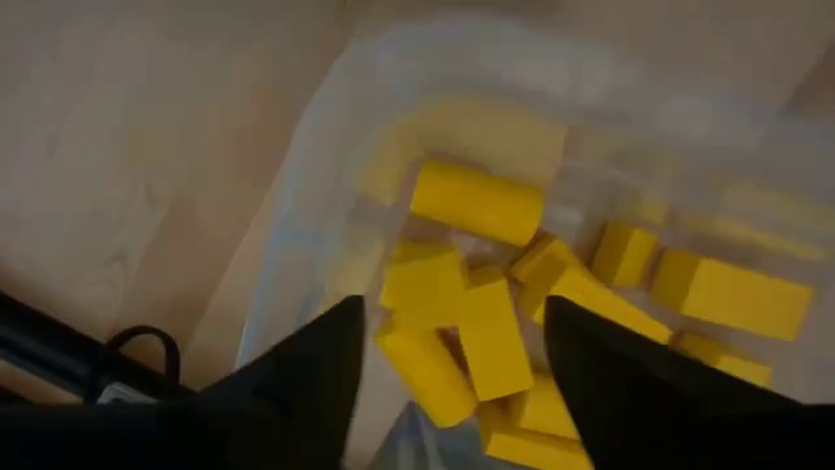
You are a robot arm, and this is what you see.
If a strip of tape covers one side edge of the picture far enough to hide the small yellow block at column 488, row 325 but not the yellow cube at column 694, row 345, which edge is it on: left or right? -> left
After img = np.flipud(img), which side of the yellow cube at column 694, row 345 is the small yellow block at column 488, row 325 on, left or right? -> left
